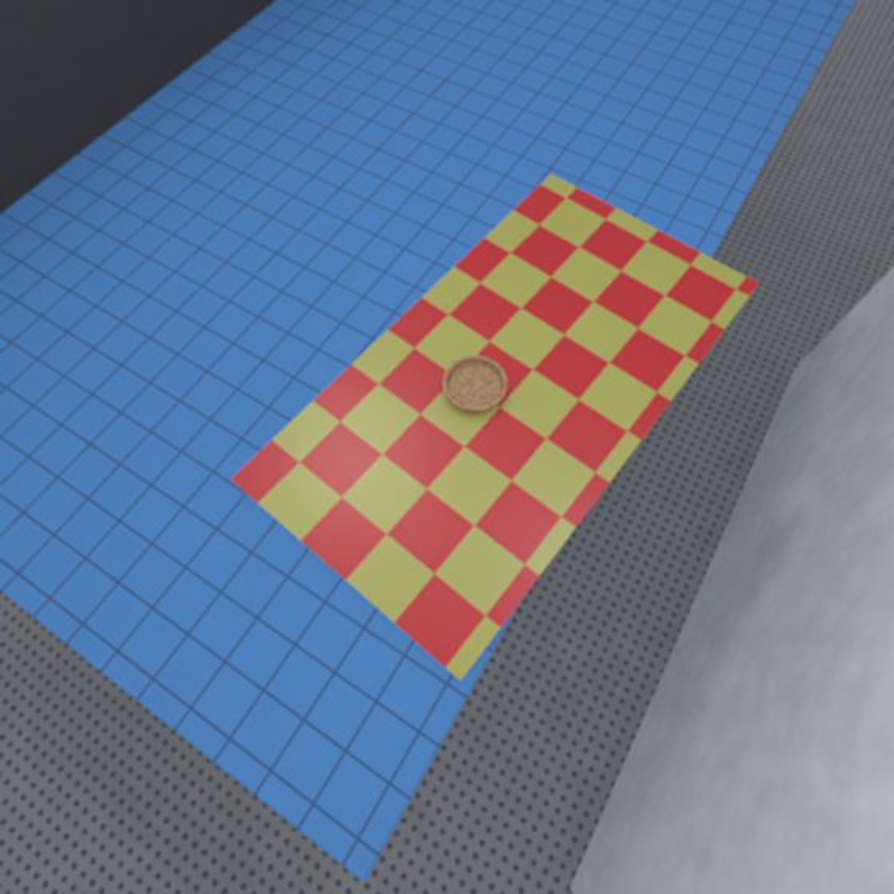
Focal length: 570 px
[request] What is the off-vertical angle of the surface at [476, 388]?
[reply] Around 90 degrees.
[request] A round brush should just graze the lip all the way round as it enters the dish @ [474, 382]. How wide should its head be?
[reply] Around 2.4 inches.
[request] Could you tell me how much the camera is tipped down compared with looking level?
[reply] Around 65 degrees.
